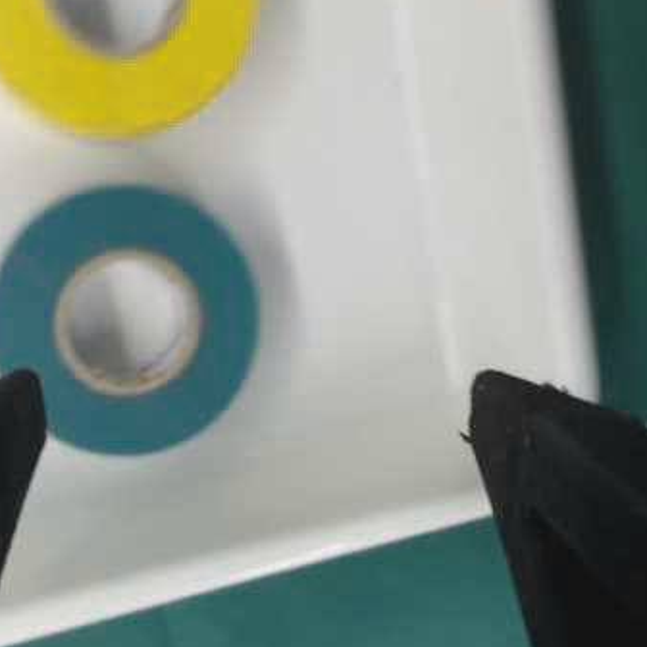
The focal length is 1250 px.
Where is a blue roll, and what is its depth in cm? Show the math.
Pixel: (101, 222)
Opposite edges: (42, 214), (210, 420)
Span in pixels = sqrt((210 - 42)^2 + (420 - 214)^2) = 266 px
Physical span ≈ 6.9 cm
Depth = focal length * physical span / span in pixels = 1250 * 6.9 / 266 = 32.4 cm
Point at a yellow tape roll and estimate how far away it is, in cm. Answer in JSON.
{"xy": [95, 93], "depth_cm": 31.4}
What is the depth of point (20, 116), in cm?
32.8
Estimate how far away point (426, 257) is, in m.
0.36
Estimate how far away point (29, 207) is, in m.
0.33
